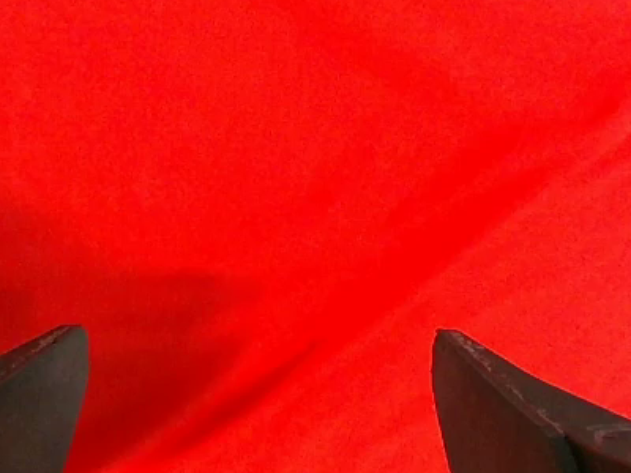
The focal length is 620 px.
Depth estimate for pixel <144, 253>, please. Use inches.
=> 7.6 in
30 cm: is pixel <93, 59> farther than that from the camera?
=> no
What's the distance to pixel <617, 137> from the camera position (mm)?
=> 298 mm
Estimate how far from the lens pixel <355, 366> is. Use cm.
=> 25.7 cm
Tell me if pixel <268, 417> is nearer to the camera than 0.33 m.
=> yes
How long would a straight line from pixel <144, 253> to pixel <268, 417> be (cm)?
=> 8.9 cm
